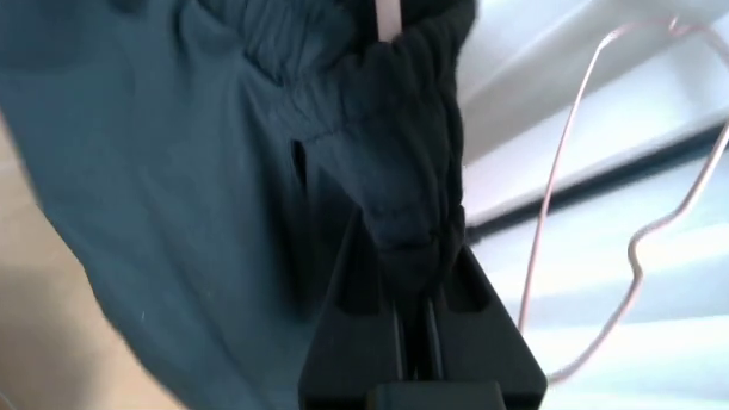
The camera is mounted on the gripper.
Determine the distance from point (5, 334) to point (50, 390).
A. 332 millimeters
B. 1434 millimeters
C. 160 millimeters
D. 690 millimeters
C
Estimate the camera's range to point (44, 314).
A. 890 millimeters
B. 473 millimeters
A
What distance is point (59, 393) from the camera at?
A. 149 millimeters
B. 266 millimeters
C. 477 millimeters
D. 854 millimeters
D
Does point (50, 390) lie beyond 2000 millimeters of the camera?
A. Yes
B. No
B
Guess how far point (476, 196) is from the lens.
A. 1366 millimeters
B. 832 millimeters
B
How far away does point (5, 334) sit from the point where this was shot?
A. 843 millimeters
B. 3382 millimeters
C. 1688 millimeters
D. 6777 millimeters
A
